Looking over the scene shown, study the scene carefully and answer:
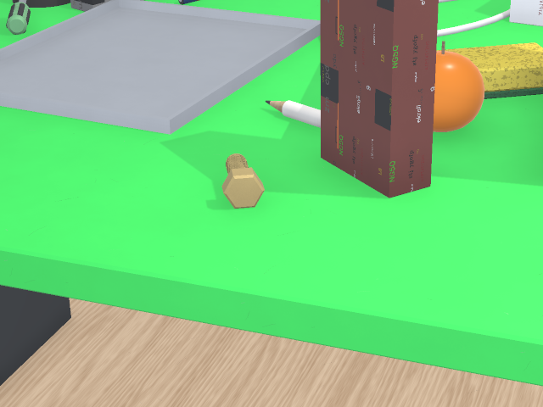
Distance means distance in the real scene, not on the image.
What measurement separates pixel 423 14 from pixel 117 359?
1.186 metres

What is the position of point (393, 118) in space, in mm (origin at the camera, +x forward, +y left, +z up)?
(766, -83, 58)

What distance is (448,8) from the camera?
123.4cm

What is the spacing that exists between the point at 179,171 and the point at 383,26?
0.196 metres

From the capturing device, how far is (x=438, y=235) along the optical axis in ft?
2.420

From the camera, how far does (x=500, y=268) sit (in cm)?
69.5

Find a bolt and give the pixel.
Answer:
(242, 183)

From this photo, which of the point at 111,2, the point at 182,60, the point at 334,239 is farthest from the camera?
the point at 111,2

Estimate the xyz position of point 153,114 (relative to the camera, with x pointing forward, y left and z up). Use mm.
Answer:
(944, 99, 75)

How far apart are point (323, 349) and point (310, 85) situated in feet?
2.904

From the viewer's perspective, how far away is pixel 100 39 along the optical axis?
114.7cm

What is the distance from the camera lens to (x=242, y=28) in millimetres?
1172

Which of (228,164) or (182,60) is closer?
(228,164)

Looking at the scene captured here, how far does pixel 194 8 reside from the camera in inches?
47.84

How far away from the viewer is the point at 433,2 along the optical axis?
2.453ft

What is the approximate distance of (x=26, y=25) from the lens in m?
1.174

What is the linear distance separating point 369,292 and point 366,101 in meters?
0.169

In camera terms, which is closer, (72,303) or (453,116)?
(453,116)
